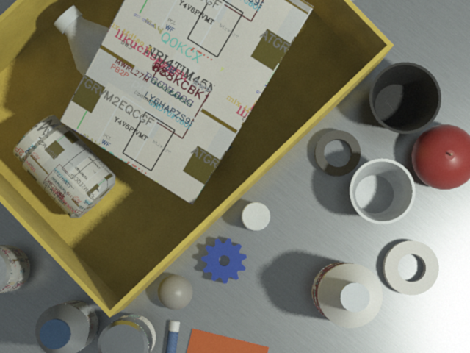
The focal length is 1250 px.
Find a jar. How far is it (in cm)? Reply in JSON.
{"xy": [64, 166], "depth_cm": 137.3}
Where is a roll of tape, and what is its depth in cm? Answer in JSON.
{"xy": [427, 271], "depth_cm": 142.0}
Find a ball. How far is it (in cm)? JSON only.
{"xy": [175, 292], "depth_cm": 139.7}
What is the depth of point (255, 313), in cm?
143.6
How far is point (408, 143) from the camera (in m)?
1.448
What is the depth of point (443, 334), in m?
1.435
